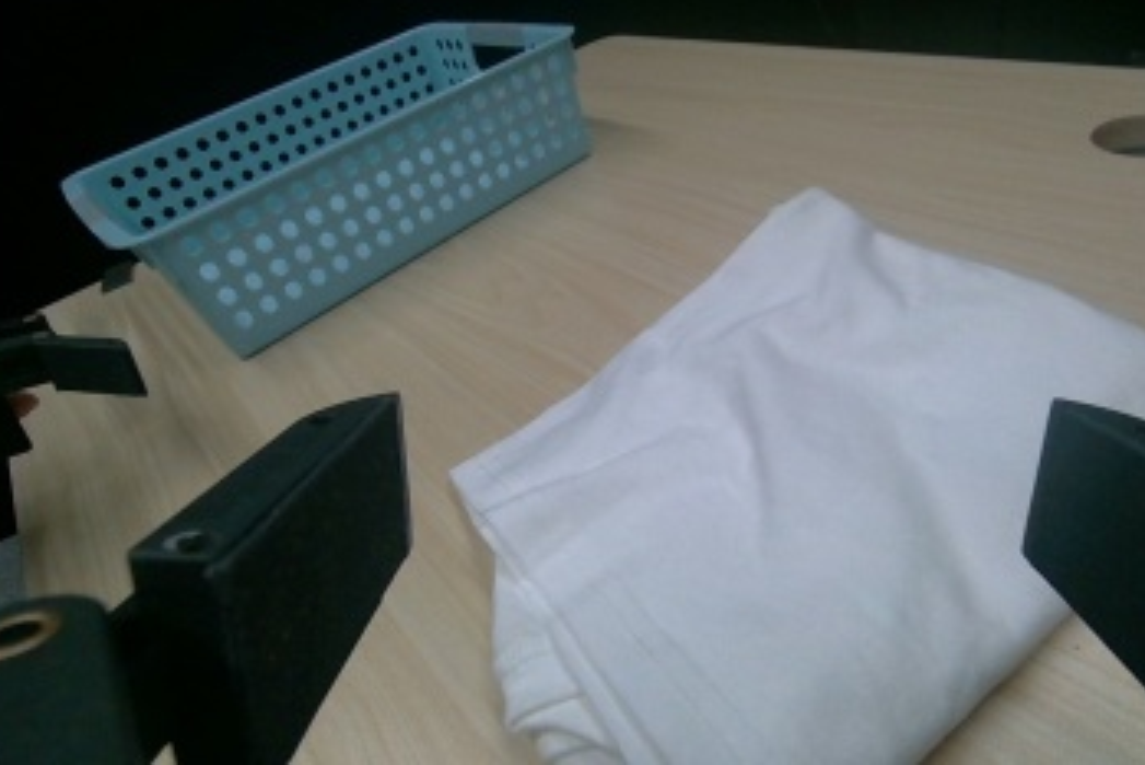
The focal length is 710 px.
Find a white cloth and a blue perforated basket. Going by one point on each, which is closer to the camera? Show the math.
White cloth: pixel (775, 599), depth: about 19.1 cm
Blue perforated basket: pixel (310, 185), depth: about 38.6 cm
Compare the depths: 19.1 < 38.6
Answer: white cloth
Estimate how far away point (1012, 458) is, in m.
0.21
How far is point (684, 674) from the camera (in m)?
0.18
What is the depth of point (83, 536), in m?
0.31
